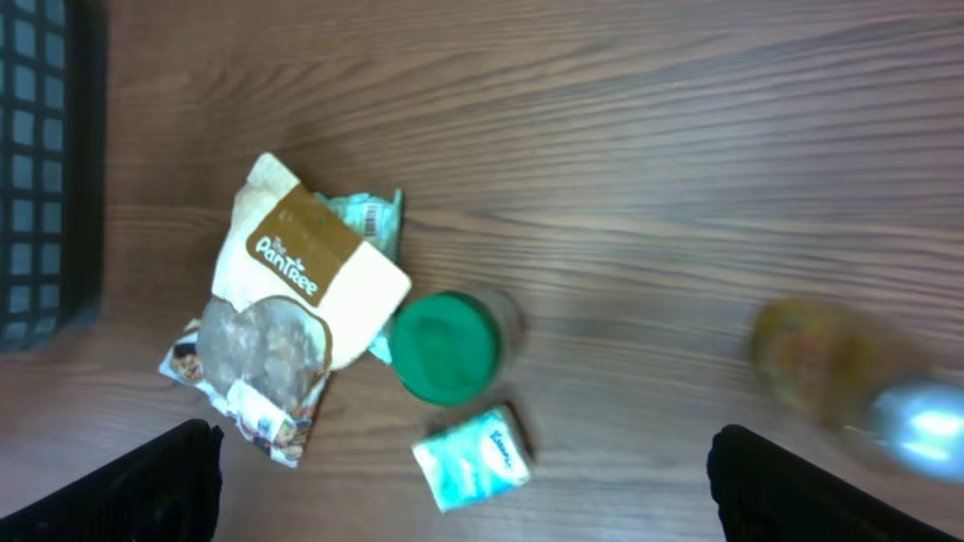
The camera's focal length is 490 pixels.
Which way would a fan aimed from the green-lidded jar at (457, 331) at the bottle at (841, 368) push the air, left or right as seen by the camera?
right
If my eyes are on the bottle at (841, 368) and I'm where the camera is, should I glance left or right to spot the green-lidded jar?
left
